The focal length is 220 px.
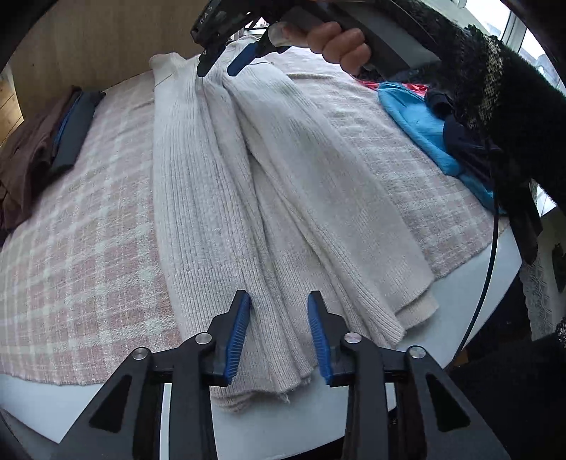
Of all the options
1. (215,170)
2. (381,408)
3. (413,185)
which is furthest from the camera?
(413,185)

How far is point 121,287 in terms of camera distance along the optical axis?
12.4 centimetres

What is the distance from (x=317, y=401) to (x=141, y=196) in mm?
205

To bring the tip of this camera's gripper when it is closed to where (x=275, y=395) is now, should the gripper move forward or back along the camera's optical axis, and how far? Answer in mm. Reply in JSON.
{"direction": "back", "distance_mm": 24}

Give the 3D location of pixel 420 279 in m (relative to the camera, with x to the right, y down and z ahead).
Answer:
(0.102, 0.030, 0.132)

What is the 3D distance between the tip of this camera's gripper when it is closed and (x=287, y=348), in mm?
33

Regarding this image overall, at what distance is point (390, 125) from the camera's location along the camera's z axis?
241 millimetres

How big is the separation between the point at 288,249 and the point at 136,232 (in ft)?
0.388

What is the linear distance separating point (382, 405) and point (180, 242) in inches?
5.02

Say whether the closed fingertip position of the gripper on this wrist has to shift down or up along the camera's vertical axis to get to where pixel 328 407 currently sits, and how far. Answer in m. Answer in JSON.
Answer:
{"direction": "down", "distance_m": 0.073}

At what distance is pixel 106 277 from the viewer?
0.412 feet

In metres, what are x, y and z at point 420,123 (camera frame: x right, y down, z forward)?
(0.206, -0.170, 0.238)

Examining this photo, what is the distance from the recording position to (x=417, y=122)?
0.788 feet

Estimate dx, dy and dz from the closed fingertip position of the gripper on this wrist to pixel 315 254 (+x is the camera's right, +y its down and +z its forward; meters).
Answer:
(0.023, -0.025, 0.009)

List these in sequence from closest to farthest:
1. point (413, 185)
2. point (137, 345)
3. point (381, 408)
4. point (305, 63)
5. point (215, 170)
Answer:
point (381, 408), point (137, 345), point (215, 170), point (413, 185), point (305, 63)

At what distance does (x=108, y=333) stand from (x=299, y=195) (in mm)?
171

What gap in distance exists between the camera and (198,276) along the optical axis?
4.57 inches

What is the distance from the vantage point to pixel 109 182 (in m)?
0.161

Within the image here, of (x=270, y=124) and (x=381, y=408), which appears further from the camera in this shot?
(x=270, y=124)

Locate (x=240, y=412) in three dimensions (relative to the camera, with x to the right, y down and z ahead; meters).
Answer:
(-0.025, 0.106, 0.100)

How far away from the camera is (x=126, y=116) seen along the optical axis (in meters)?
0.208

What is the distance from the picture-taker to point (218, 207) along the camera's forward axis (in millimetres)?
135

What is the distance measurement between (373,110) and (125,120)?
0.347 m

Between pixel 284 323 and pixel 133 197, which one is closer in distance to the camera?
pixel 284 323

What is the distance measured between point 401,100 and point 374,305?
12.81 inches

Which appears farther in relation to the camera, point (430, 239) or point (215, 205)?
point (430, 239)

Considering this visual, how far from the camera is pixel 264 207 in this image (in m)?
0.152
